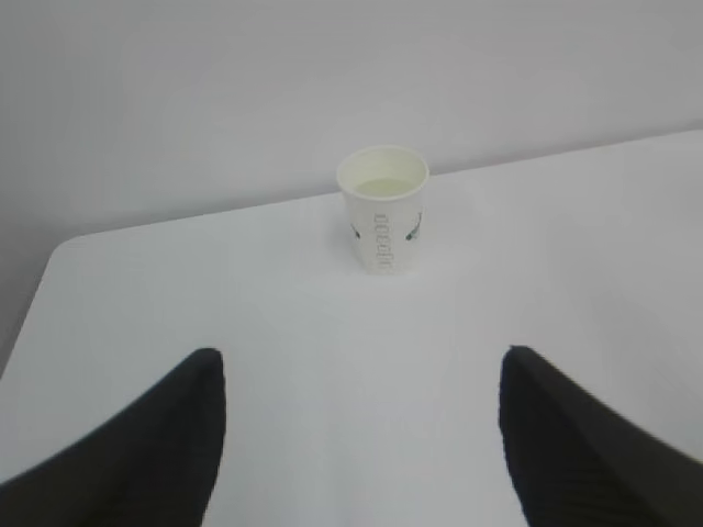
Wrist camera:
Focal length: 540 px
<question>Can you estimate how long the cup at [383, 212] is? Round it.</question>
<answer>~12 centimeters</answer>
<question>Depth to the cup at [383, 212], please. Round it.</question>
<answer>~48 centimeters</answer>
